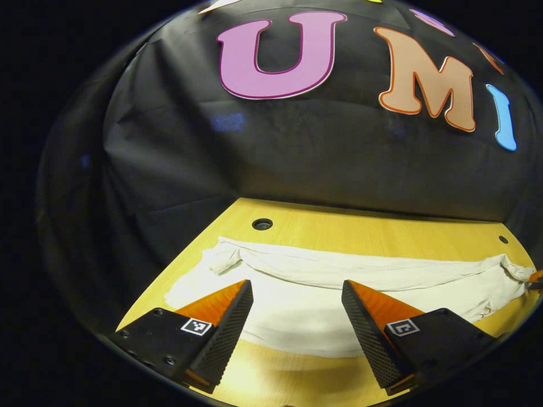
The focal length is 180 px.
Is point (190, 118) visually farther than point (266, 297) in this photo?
Yes

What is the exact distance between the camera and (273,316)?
8.44 inches

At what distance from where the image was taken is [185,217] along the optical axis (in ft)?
1.623

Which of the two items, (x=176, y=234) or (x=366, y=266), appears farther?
(x=176, y=234)

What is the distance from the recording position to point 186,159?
0.450m

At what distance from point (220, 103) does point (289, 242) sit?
1.316ft

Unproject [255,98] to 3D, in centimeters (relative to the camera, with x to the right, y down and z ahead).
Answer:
(-4.5, -26.3, 34.0)

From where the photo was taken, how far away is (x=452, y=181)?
0.291 m

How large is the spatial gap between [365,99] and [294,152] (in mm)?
214

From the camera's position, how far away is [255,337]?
0.185 m

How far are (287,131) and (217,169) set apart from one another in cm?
23.6

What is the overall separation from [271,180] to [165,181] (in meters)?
0.296

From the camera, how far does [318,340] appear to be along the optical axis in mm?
171

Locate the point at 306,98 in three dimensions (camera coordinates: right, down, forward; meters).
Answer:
(0.063, -0.252, 0.315)

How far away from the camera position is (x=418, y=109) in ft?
0.767

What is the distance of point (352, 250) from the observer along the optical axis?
0.320 m

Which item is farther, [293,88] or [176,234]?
[176,234]
